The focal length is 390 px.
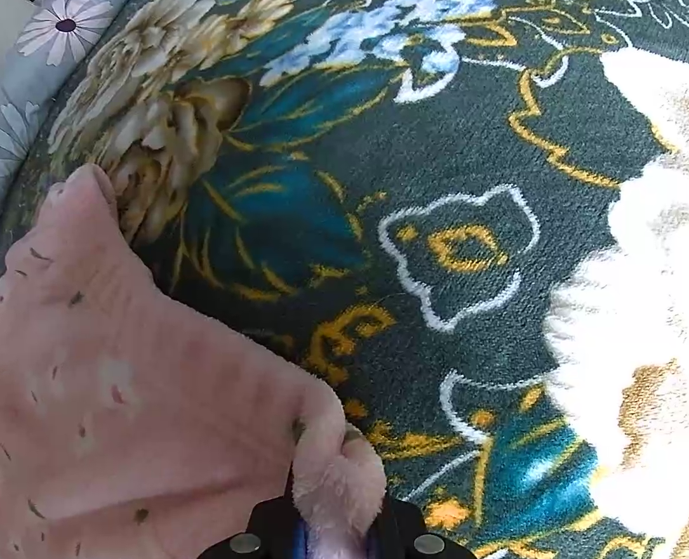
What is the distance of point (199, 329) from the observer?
0.495 feet

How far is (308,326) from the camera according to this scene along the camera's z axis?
0.151 metres

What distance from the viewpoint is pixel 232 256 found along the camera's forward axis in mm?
179

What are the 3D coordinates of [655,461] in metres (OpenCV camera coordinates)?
(0.104, 0.052, 0.088)

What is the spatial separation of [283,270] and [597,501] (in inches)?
5.84

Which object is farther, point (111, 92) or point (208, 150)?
point (111, 92)

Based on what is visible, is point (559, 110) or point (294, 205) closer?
point (559, 110)

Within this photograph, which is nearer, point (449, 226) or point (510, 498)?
point (510, 498)

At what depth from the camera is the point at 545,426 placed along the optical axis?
0.107 m

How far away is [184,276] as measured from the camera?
0.190m

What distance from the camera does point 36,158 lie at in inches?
16.10

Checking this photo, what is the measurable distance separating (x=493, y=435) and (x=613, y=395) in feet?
0.142

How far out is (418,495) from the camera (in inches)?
4.57

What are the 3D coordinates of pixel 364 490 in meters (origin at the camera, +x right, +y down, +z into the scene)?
(0.005, 0.054, 0.090)

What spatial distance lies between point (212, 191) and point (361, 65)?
0.102 meters

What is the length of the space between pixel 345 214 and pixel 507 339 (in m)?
0.079

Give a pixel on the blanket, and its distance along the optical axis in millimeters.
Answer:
[450, 129], 149 millimeters

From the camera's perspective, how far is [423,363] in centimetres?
12.9

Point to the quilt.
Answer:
(25,78)
